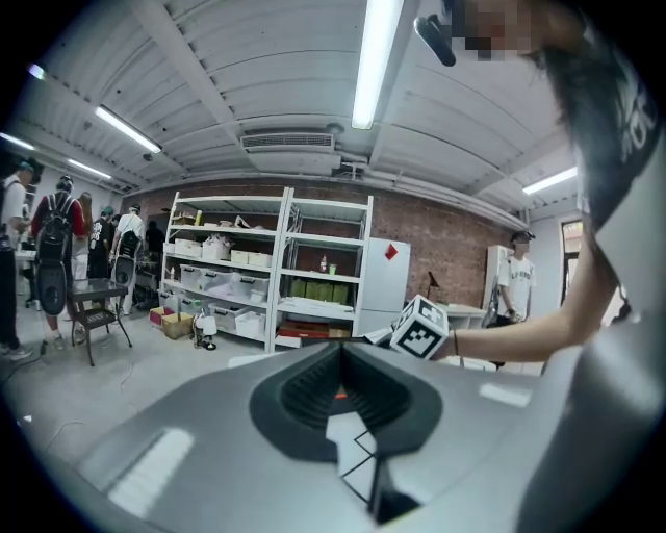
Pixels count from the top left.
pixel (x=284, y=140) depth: 1.734 meters.
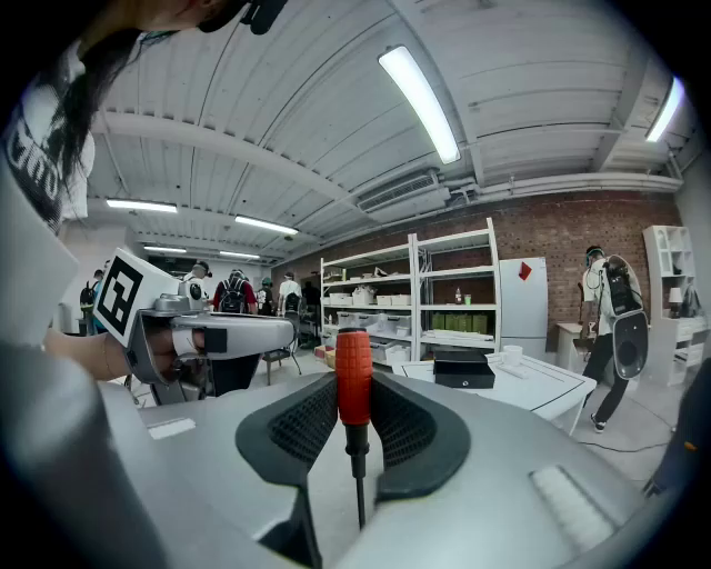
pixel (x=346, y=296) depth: 3.195 meters.
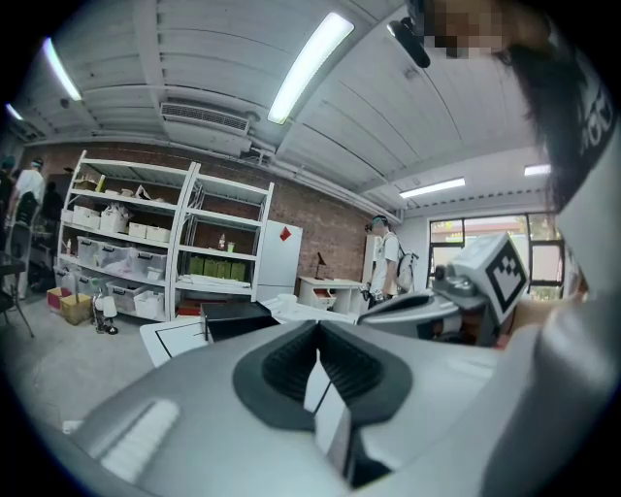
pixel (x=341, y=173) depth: 2.919 meters.
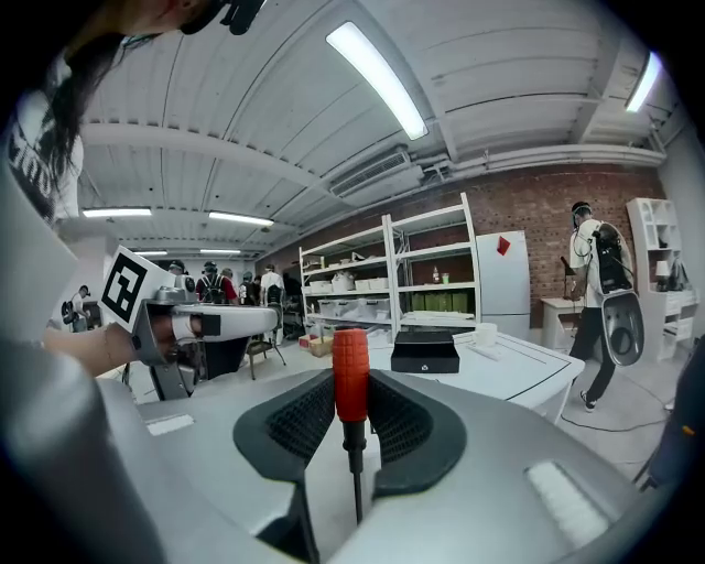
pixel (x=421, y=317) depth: 2.036 meters.
